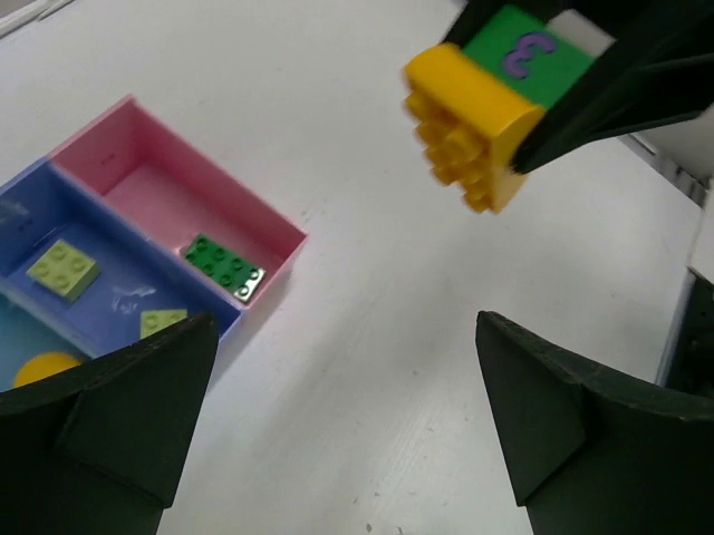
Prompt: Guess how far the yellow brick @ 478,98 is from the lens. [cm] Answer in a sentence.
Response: The yellow brick @ 478,98 lies at roughly 10.6 centimeters from the camera.

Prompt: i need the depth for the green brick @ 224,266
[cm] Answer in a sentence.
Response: The depth of the green brick @ 224,266 is 35.6 centimeters.

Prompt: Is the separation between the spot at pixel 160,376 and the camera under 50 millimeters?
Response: no

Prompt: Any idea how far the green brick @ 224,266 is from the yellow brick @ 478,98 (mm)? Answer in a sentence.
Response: distance from the green brick @ 224,266 to the yellow brick @ 478,98 is roughly 288 millimeters

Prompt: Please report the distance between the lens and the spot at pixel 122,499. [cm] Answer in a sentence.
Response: The range from the camera to the spot at pixel 122,499 is 9.3 centimeters.

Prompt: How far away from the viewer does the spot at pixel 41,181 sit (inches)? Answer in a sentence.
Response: The z-distance from the camera to the spot at pixel 41,181 is 11.4 inches.

